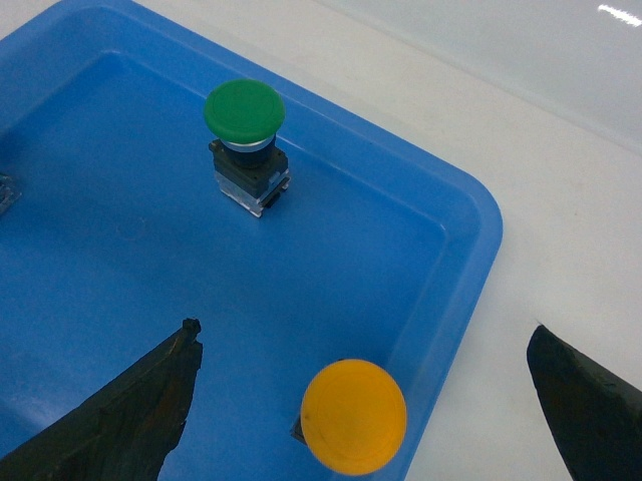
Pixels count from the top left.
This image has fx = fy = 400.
Prompt: In this image, is the spot at [189, 295] over 21 in away from the camera? Write 1 for yes and 0 for no.
Response: 0

Prompt: What distance separates the spot at [325, 108] from the camera in inches?
Response: 10.2

Prompt: How far is the spot at [362, 233] to the spot at [325, 108] in inches?
Response: 3.3

Prompt: The spot at [452, 49] is how far from the camera in inches?
Response: 13.5

Prompt: distance from camera to the spot at [427, 235] in inches?
Response: 10.3

Prompt: The spot at [253, 264] is how far from the camera in inches?
Response: 9.5

Prompt: Camera-to-spot at [362, 233] range in inches?
Response: 10.1

Prompt: How far from the spot at [189, 295] is the spot at [253, 264] in inches?
Response: 1.6

